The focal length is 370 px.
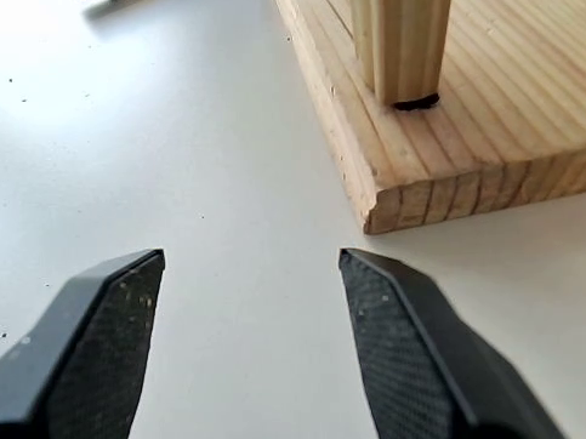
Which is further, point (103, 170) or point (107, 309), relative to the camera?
point (103, 170)

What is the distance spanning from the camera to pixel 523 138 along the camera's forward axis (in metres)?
0.125

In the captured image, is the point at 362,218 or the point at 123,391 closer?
the point at 123,391

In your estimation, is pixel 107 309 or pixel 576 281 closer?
pixel 107 309

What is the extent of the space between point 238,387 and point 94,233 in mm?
89

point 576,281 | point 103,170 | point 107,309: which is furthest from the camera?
point 103,170

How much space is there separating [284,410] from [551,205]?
113mm

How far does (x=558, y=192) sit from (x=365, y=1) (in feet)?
0.298

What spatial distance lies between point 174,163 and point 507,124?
12.9 cm

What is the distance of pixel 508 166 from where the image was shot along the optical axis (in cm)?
12.1

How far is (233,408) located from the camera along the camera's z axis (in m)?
0.102

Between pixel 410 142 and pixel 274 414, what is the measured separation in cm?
9.5

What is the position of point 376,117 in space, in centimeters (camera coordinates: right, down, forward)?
(2.9, -3.6, 13.5)

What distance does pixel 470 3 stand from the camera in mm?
174

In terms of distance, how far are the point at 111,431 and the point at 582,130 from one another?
154 millimetres

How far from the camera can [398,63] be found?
129mm

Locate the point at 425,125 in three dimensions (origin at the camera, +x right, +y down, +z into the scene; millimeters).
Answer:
(45, -32, 131)

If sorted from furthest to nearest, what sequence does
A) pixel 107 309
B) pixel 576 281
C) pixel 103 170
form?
1. pixel 103 170
2. pixel 576 281
3. pixel 107 309

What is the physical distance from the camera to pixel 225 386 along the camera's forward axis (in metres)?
0.106

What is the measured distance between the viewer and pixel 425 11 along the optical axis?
0.383ft

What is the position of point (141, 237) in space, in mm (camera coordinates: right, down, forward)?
(-61, 7, 144)

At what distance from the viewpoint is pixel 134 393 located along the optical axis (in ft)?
0.252

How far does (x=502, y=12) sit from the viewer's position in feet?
0.551
